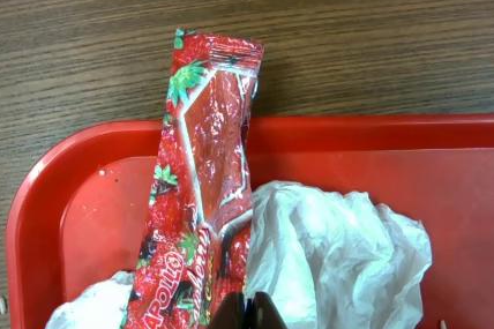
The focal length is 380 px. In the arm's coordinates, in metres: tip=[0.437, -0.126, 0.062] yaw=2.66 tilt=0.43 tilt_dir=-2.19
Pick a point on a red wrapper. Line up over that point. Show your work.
Red wrapper: at (189, 271)
Where the gripper would land: (242, 277)
Error right in the image ≈ -0.018 m
Error up in the image ≈ 0.000 m
Image right, in the arm's axes = (cos(yaw), sin(yaw)) = (cos(2.66), sin(2.66)) = (-0.886, 0.463)
Image up, in the arm's axes = (-sin(yaw), cos(yaw)) = (-0.463, -0.886)
Move = error right × image right + error up × image up = -0.018 × (-0.886, 0.463) + 0.000 × (-0.463, -0.886) = (0.016, -0.008) m
New position = tip + move = (0.437, -0.126) + (0.016, -0.008) = (0.453, -0.134) m
Distance to move = √(0.016² + (-0.008)²) = 0.018 m
Lined up to begin with (within 0.02 m)? 0.018 < 0.02, so yes
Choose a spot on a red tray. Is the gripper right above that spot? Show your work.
Red tray: at (485, 176)
Where the gripper would land: (242, 277)
Error right in the image ≈ 0.113 m
Error up in the image ≈ 0.033 m
Image right, in the arm's axes = (cos(yaw), sin(yaw)) = (cos(2.66), sin(2.66)) = (-0.886, 0.463)
Image up, in the arm's axes = (-sin(yaw), cos(yaw)) = (-0.463, -0.886)
Move = error right × image right + error up × image up = 0.113 × (-0.886, 0.463) + 0.033 × (-0.463, -0.886) = (-0.115, 0.023) m
New position = tip + move = (0.437, -0.126) + (-0.115, 0.023) = (0.322, -0.103) m
Distance to move = √((-0.115)² + 0.023²) = 0.117 m
Lined up (within 0.02 m)? 0.117 ≥ 0.02, so no
